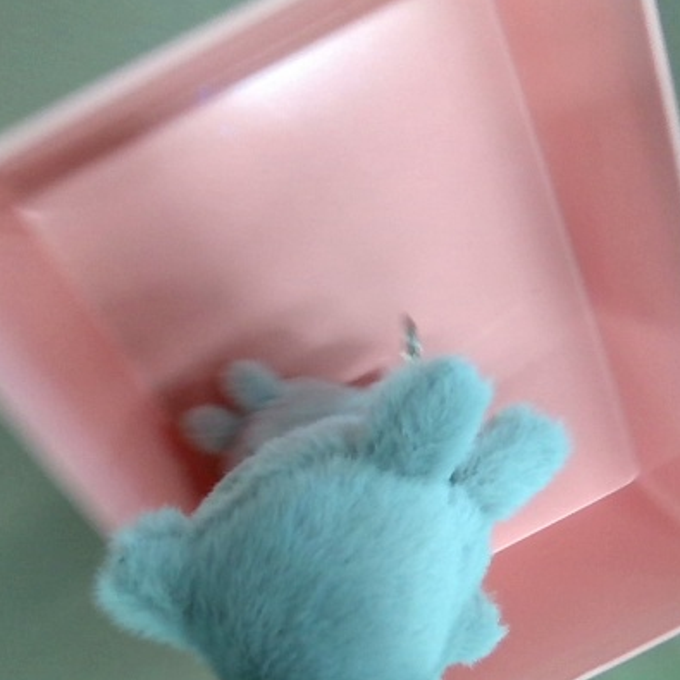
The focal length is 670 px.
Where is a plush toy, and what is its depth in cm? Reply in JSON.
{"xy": [324, 574], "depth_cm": 12.1}
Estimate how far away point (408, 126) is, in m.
0.294
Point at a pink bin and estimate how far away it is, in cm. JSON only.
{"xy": [324, 167], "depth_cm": 29.4}
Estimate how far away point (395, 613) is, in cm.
12.0
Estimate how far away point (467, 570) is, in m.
0.134
